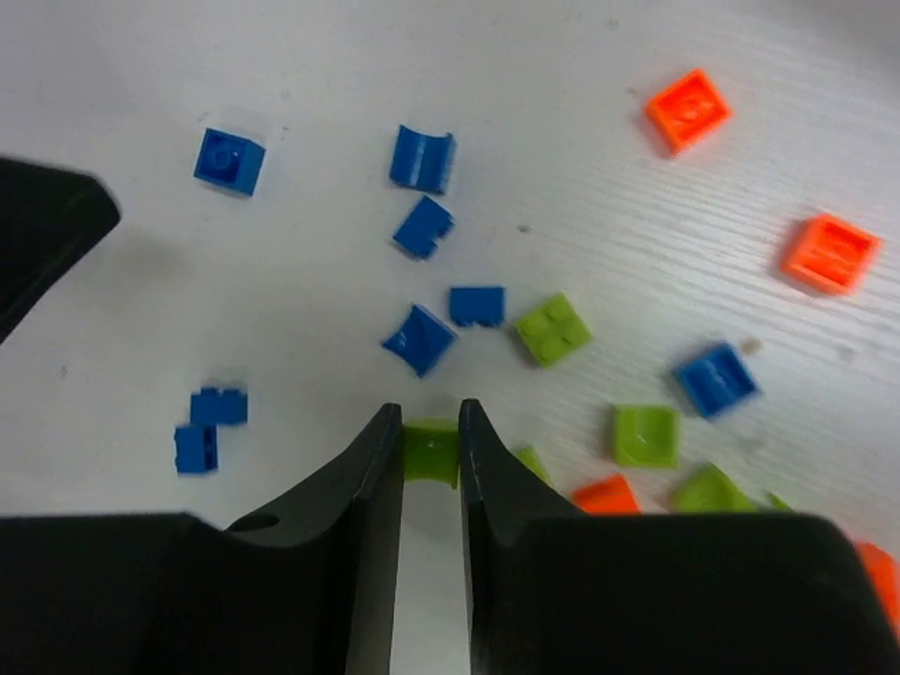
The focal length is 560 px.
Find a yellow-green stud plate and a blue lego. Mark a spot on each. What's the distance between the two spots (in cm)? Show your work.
Yellow-green stud plate: pixel (551, 328), depth ~ 15.0 cm
Blue lego: pixel (418, 339), depth ~ 16.3 cm
Difference in the image plane ~ 3.7 cm
Depth difference = 16.3 - 15.0 = 1.3 cm
Total distance = sqrt(difference in the image plane**2 + depth difference**2) = sqrt(3.7**2 + 1.3**2) = 3.9 cm
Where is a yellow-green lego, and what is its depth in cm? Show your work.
Pixel: (429, 456)
Edges: (431, 419), (431, 480)
Size in the image = 480 - 419 = 61 px
Actual size ~ 1.5 cm
Distance from the camera = focal length * actual size / size in the image = 560 * 1.5 / 61 = 13.8 cm
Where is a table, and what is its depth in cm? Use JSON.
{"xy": [591, 58], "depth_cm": 15.7}
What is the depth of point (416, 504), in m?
0.17
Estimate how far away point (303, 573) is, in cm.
4.6
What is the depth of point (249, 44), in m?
0.17
